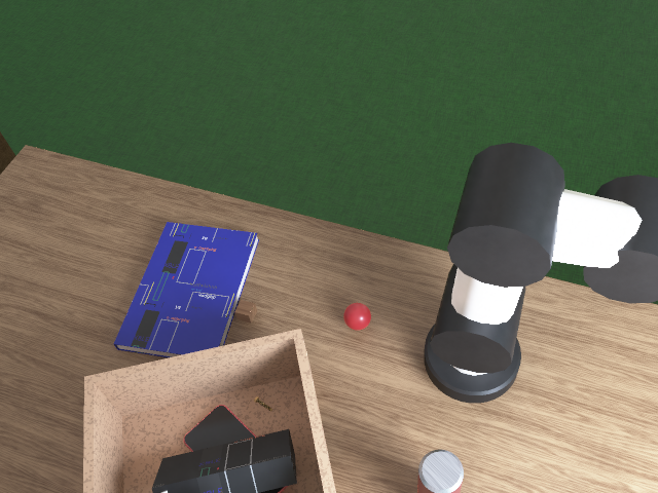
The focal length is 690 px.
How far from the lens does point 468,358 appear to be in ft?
3.001

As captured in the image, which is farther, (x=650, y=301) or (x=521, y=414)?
(x=521, y=414)

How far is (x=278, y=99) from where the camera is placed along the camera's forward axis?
8.121 feet

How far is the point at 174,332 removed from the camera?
1.090 m

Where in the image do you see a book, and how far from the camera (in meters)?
(188, 291), 1.133 meters

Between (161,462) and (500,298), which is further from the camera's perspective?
(161,462)

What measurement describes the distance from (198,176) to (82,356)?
1.254 m

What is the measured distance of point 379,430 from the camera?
98.8 cm

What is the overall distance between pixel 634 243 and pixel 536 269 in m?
0.145

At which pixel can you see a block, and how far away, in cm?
[246,311], 109.5 cm

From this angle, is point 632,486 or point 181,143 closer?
point 632,486

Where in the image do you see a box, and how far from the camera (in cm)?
(231, 467), 88.5 cm

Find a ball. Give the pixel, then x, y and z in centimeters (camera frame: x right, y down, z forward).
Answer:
(357,316), at (4.3, 10.8, 105.5)

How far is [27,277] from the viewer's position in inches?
47.33

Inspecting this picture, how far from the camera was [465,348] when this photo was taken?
89.5 centimetres

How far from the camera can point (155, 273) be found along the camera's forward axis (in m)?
1.160

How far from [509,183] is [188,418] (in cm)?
59.4

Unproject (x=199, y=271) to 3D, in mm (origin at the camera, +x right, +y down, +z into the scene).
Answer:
(-214, 42, 1154)

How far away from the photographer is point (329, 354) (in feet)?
3.495

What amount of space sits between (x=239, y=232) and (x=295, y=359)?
290mm

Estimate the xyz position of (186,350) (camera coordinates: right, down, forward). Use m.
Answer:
(-0.219, 0.161, 1.069)
